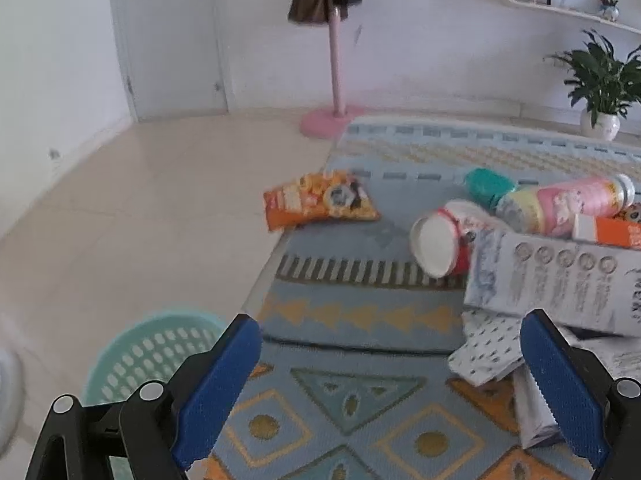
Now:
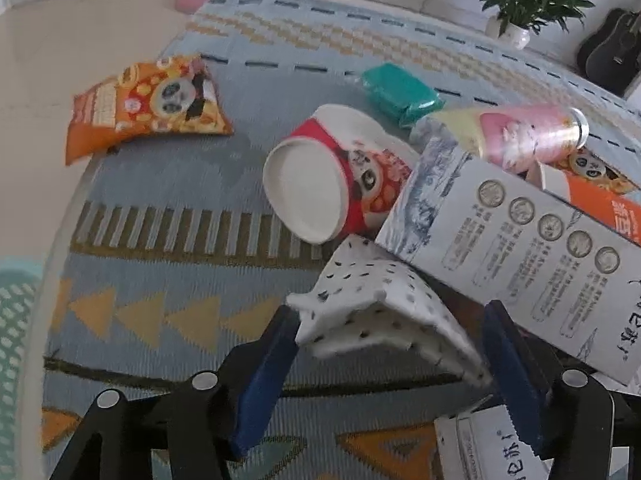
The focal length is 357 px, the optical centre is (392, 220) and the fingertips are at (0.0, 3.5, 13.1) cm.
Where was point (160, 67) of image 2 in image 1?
[325, 178]
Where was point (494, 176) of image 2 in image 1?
[523, 240]
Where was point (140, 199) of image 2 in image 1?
[324, 254]
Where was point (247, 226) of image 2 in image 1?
[395, 269]
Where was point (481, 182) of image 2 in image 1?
[515, 246]
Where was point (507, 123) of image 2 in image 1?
[558, 193]
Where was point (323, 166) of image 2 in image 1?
[444, 230]
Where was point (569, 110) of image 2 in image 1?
[615, 177]
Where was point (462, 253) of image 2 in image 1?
[517, 293]
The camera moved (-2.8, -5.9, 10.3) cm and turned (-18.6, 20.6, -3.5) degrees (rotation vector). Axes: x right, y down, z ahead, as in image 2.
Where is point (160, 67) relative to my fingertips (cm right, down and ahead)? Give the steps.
Same point in image 1: (325, 178)
Lens distortion: too large to triangulate
Depth by eye ~ 19.3 cm
Right of the camera ~ -16.2 cm
Down from the camera ~ -10.7 cm
From the fingertips = (right, down, depth) - fingertips = (-16.2, -10.7, 19.3) - (0.0, 3.5, 13.1) = (-16.2, -14.2, 6.2) cm
If I closed now, would that point be between the fingertips? no
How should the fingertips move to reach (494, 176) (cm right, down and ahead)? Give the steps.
Same point in image 1: (523, 240)
Lens distortion: too large to triangulate
Depth by eye ~ 14.1 cm
Right of the camera ~ 4.2 cm
Down from the camera ~ -1.8 cm
From the fingertips = (right, down, depth) - fingertips = (4.2, -1.8, 14.1) - (0.0, 3.5, 13.1) = (4.2, -5.3, 1.0) cm
If I closed now, would that point be between the fingertips? no
